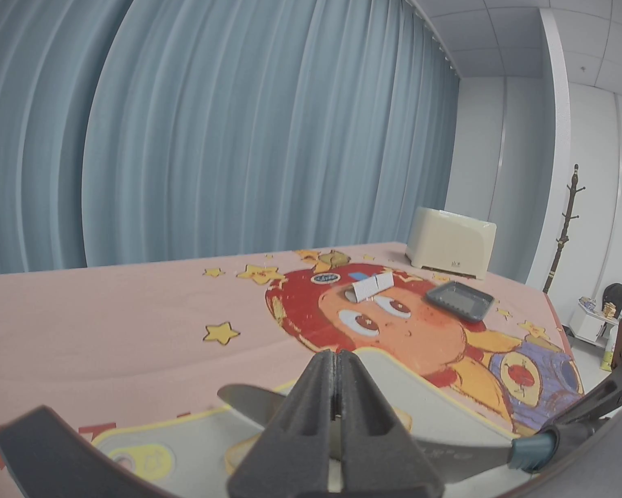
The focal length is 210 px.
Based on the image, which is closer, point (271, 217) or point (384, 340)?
point (384, 340)

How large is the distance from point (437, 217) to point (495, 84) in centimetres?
292.8

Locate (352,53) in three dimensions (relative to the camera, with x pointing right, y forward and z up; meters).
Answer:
(0.225, 0.953, 1.158)

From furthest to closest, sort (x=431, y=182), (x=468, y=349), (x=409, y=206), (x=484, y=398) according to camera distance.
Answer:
(x=431, y=182), (x=409, y=206), (x=468, y=349), (x=484, y=398)

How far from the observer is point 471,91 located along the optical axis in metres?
1.82

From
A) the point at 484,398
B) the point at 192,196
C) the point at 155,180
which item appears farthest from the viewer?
the point at 192,196

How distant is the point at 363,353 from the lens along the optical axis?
0.649ft

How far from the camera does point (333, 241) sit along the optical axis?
132.0cm

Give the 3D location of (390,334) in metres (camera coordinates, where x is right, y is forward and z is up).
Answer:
(0.096, 0.238, -0.106)

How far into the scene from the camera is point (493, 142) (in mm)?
1748

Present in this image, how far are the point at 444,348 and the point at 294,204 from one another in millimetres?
972

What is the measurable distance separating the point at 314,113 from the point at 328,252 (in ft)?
2.70

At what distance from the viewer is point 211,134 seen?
73.3cm

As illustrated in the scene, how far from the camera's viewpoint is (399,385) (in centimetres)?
15.8

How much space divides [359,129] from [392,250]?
88.3cm

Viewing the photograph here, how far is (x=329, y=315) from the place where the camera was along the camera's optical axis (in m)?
0.27

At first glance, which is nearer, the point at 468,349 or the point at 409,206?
the point at 468,349

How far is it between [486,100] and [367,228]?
7.860 ft

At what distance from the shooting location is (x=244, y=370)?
0.16m

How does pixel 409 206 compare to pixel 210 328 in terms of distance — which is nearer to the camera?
pixel 210 328

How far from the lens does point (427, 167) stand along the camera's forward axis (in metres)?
1.80

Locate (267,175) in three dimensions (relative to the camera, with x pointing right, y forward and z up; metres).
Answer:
(-0.200, 0.932, 0.336)

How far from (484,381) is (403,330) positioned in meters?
0.12
